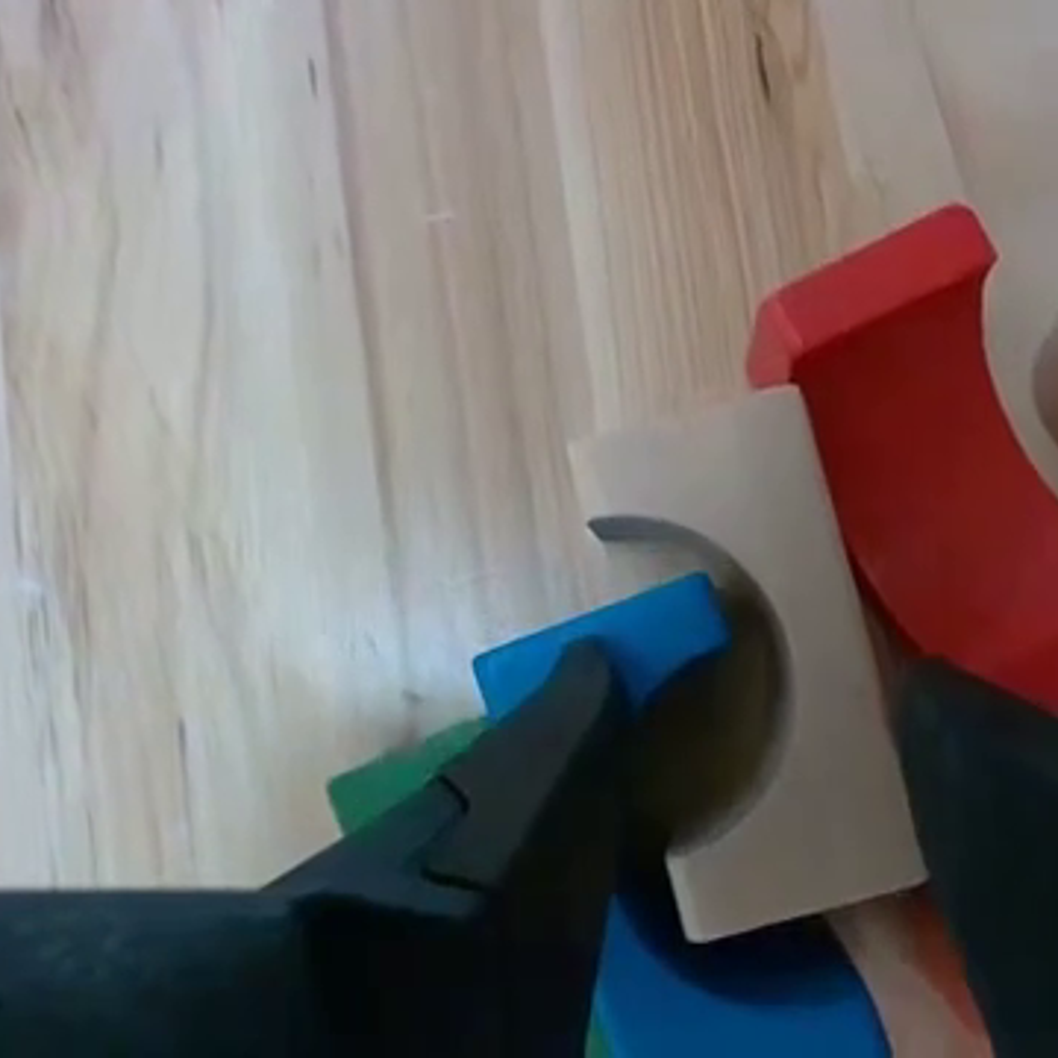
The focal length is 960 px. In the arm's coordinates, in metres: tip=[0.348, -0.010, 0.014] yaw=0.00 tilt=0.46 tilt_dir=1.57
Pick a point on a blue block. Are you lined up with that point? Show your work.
Blue block: pixel (742, 997)
Where the gripper would land: (758, 705)
Error right in the image ≈ -0.003 m
Error up in the image ≈ -0.027 m
Image right, in the arm's axes = (cos(yaw), sin(yaw)) = (cos(0.00), sin(0.00)) = (1.000, 0.000)
Image up, in the arm's axes = (-sin(yaw), cos(yaw)) = (0.000, 1.000)
Move = error right * image right + error up * image up = -0.003 * (1.000, 0.000) + (-0.027) * (0.000, 1.000) = (-0.003, -0.027) m
New position = tip + move = (0.348, -0.010) + (-0.003, -0.027) = (0.345, -0.037) m
Length of the move = sqrt((-0.003)^2 + (-0.027)^2) = 0.027 m
Lined up (within 0.02 m)? 0.027 >= 0.02, so no
